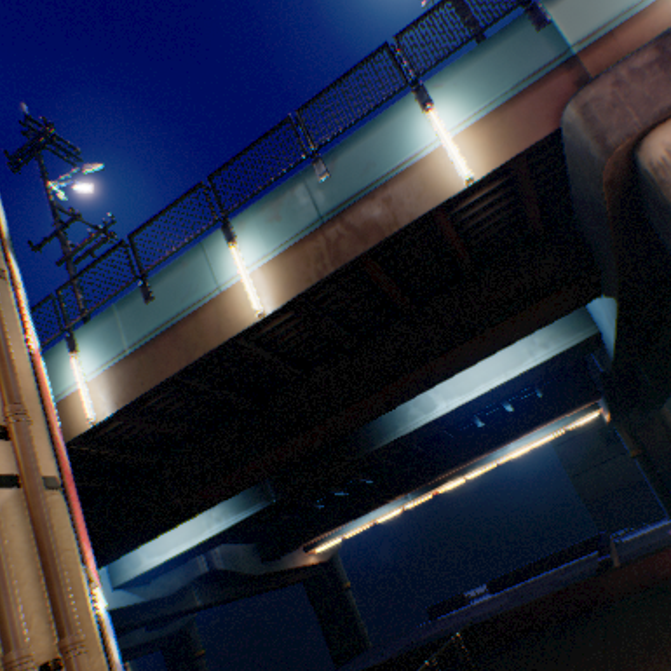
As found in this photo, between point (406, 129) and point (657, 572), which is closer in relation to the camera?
point (406, 129)

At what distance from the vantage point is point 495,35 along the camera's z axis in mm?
11599

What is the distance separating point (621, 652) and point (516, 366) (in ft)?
32.3

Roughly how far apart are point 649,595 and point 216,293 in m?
14.0

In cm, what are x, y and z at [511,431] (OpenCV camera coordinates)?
(941, 517, 2842)

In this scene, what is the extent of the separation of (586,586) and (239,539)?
22.2m

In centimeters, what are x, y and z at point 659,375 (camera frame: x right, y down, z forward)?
(1251, 158, 2038)

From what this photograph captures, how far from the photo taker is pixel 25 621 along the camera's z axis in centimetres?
534

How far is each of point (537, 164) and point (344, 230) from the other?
4.21 meters

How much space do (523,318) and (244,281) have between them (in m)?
6.81

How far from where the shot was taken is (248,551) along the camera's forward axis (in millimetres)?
32254

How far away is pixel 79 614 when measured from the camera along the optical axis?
19.1 feet

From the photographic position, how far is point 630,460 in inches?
1723

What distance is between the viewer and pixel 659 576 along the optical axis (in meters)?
14.5

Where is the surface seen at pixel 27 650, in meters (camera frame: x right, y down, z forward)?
(-2.69, 2.79, 4.80)

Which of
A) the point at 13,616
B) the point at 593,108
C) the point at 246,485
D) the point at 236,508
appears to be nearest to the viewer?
the point at 13,616

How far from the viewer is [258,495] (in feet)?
70.0

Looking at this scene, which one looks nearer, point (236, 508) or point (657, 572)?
point (657, 572)

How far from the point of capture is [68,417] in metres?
14.1

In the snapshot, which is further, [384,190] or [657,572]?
[657,572]

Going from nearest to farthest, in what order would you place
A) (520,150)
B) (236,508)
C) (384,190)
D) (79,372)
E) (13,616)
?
(13,616)
(520,150)
(384,190)
(79,372)
(236,508)

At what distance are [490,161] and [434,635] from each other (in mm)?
25037

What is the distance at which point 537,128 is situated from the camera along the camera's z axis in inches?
422
